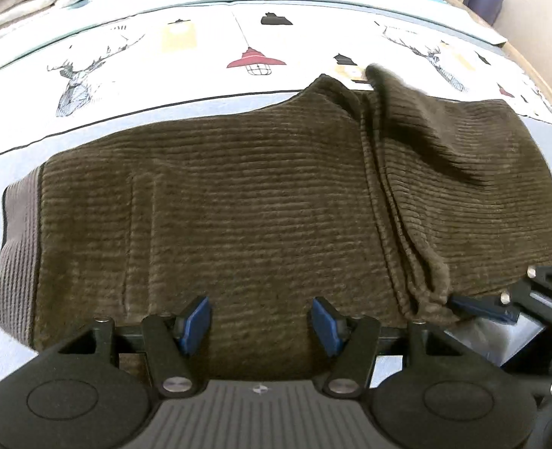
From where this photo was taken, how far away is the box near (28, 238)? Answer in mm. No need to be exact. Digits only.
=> No box in view.
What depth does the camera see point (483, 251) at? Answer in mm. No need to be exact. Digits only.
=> 228
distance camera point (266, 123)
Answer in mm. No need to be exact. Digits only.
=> 239
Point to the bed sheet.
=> (155, 75)
